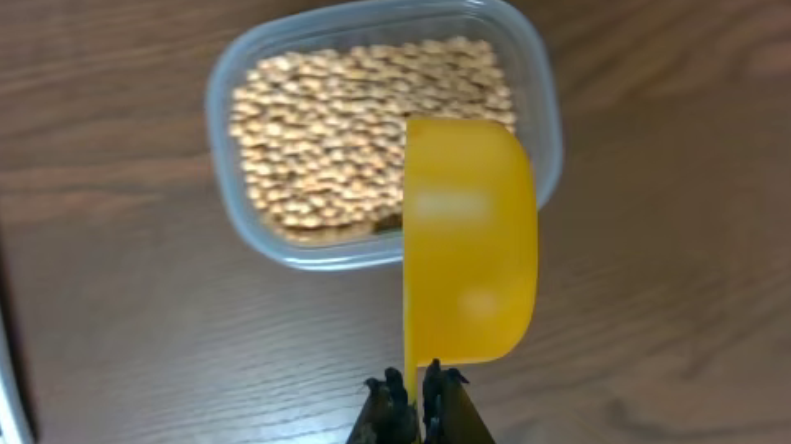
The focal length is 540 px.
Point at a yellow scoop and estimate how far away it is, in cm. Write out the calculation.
Position in the image: (467, 180)
Edge pixels: (470, 120), (470, 362)
Size in pixels = 362 - 120 = 242 px
Physical size ~ 4.9 cm
Distance = focal length * physical size / size in pixels = 540 * 4.9 / 242 = 10.9 cm
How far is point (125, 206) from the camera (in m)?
0.311
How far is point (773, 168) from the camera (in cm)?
33.7
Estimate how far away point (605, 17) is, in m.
0.327
